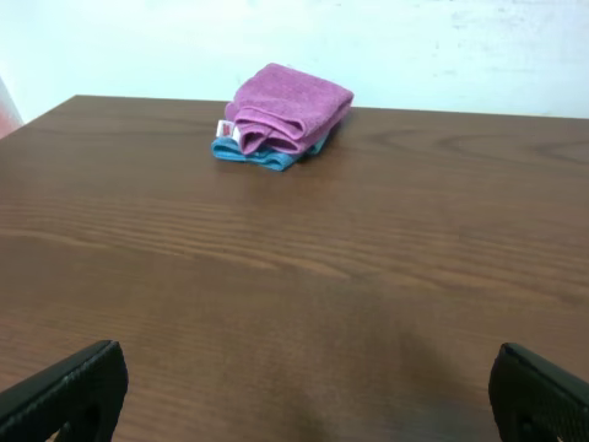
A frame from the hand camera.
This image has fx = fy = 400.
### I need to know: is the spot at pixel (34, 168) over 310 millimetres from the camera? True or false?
True.

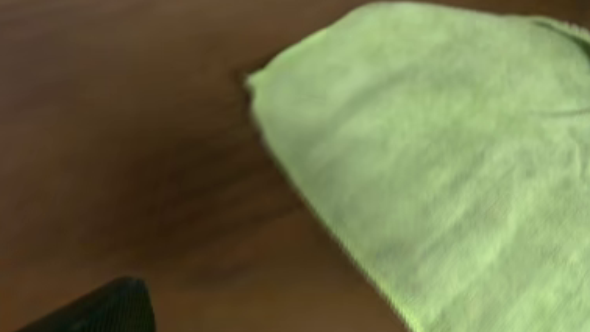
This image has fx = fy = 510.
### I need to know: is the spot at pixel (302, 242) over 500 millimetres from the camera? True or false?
False.

